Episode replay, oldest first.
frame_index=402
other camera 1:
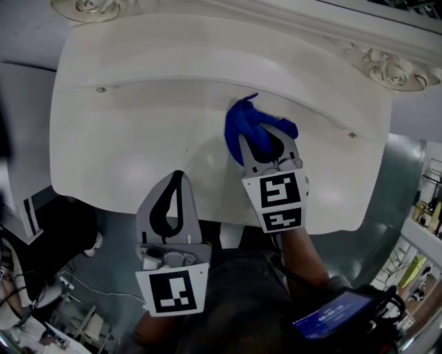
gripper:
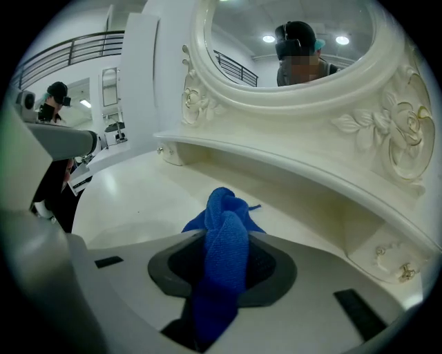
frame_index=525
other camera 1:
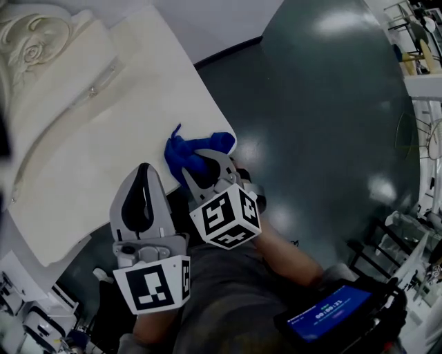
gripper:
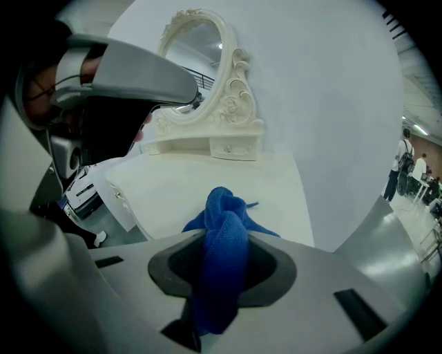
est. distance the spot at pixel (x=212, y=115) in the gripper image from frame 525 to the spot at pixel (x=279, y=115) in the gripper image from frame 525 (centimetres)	26.6
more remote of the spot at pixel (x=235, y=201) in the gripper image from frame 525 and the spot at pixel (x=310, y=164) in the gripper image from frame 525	spot at pixel (x=310, y=164) in the gripper image from frame 525
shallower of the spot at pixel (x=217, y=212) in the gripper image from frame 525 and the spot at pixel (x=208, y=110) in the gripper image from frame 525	spot at pixel (x=217, y=212) in the gripper image from frame 525
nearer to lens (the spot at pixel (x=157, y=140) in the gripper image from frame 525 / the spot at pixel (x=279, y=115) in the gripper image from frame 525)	spot at pixel (x=279, y=115) in the gripper image from frame 525
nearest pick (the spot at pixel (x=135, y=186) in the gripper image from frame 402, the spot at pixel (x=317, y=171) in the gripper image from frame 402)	spot at pixel (x=317, y=171) in the gripper image from frame 402
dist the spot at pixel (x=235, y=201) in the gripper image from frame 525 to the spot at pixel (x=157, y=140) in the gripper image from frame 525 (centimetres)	60.6
